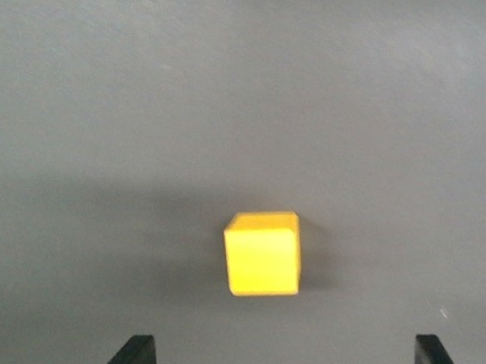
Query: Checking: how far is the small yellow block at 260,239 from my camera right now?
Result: 32.0 centimetres.
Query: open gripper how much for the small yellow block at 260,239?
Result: 5.4 centimetres.
